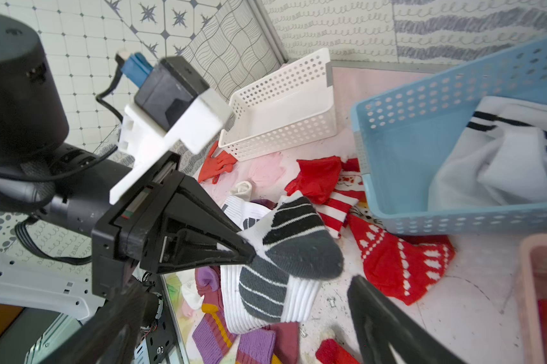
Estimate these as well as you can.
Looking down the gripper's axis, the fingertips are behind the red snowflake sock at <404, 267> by 14 centimetres.
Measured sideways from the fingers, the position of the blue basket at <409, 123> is 30 centimetres right.
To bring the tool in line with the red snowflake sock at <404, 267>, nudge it right.
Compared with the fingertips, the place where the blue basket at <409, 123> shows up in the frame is higher.
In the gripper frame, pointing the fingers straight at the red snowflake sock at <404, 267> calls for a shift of 21 centimetres right and 15 centimetres down.
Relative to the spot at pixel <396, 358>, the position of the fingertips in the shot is higher.
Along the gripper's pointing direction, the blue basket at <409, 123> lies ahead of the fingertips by 32 centimetres.
